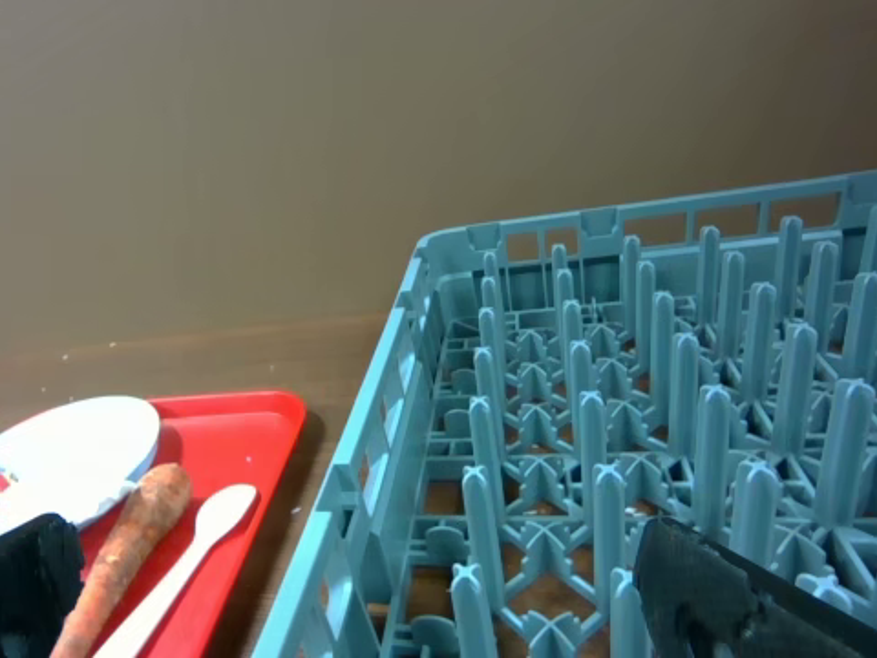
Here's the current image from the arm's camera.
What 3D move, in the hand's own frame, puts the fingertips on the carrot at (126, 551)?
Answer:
left by 0.136 m, down by 0.192 m, forward by 0.188 m
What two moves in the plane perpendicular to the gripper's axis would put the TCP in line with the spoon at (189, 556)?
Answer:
left by 0.103 m, down by 0.206 m
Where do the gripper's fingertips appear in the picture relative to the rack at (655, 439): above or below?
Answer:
below
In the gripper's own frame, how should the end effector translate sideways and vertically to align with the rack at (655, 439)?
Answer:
right by 0.177 m, down by 0.136 m
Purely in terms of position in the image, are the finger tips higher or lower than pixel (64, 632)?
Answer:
higher
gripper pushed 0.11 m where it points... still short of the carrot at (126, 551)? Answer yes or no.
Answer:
yes
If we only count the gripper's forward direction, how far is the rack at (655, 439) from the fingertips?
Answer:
roughly 0.222 m
